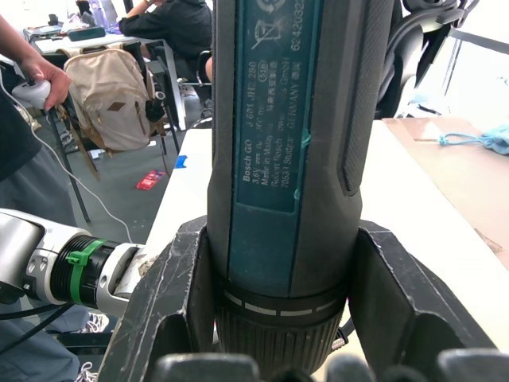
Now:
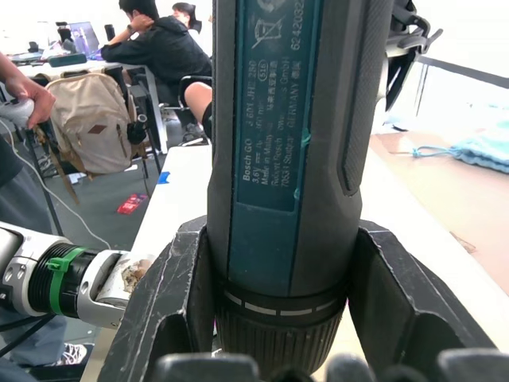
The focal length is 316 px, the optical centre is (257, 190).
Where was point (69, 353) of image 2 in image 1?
[93, 322]
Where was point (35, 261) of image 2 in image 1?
[56, 254]
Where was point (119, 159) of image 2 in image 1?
[138, 136]
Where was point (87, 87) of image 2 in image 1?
[105, 63]
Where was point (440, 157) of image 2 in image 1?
[469, 146]
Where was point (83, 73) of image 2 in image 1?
[102, 49]
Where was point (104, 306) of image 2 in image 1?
[121, 300]
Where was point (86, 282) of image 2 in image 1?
[104, 276]
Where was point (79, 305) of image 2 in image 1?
[98, 298]
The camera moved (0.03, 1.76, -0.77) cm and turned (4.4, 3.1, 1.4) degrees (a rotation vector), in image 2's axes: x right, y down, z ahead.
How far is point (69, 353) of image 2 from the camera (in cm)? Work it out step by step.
Same point in image 1: (93, 322)
Lens distortion: small
Without the rotation = (93, 322) rotated by (-4.4, -3.1, -1.4) degrees = (68, 361)
Shift in y = 361 - 353 = 8 px, too small to triangulate
Depth ≈ 94.2 cm
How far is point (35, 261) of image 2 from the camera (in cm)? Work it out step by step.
Same point in image 1: (56, 254)
Lens distortion: small
Without the rotation = (56, 254) rotated by (-4.4, -3.1, -1.4) degrees = (29, 288)
Shift in y = 288 - 261 = 27 px
Pixels from centre = 288 - 190 = 98 px
Depth = (focal length · move down - pixels from centre · move ahead) / shift = (316 · 1.76 - 98 · (-0.77)) / 27 = (556.16 - (-75.46)) / 27 = 631.62 / 27 = 23.4 cm
